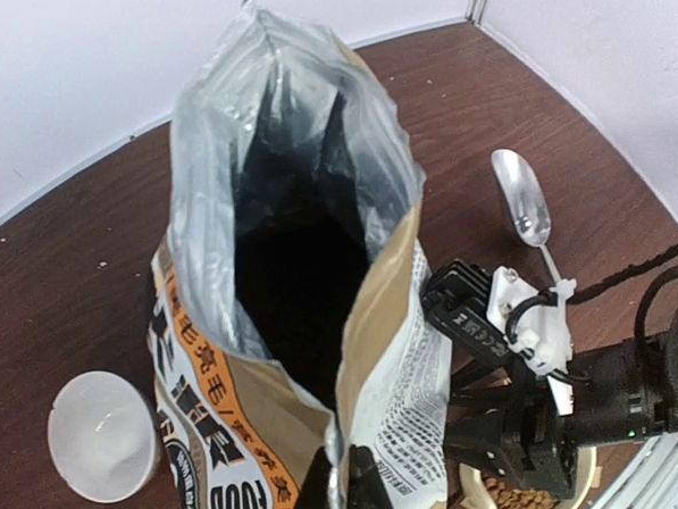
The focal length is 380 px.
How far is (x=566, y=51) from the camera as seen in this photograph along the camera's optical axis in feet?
1.795

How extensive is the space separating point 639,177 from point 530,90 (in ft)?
0.766

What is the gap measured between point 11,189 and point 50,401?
1.105ft

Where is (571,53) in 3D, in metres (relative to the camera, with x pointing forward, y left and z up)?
(0.538, -0.419, 0.365)

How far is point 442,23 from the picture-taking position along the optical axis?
0.637 metres

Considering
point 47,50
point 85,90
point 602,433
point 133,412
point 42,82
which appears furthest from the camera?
point 85,90

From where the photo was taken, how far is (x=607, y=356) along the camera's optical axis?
16.7 centimetres

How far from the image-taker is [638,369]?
0.482ft

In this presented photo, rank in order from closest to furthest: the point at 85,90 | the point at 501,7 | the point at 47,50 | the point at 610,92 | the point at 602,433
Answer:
the point at 602,433
the point at 47,50
the point at 85,90
the point at 610,92
the point at 501,7

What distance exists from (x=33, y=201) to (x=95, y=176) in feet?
0.390

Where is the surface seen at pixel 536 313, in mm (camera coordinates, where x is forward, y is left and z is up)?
(157, -90, -26)

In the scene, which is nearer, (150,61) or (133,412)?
(133,412)

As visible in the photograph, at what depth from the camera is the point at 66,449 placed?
0.848 ft

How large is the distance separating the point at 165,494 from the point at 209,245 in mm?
331

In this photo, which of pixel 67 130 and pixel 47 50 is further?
pixel 67 130

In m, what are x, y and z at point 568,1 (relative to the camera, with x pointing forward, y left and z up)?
(0.481, -0.395, 0.441)

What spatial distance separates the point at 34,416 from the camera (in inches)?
12.30

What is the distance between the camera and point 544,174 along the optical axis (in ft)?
1.533

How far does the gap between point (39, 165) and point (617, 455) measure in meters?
0.846

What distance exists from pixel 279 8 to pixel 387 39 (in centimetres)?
20.8

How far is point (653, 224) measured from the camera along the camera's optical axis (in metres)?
0.440

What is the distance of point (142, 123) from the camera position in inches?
19.92

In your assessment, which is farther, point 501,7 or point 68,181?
point 501,7
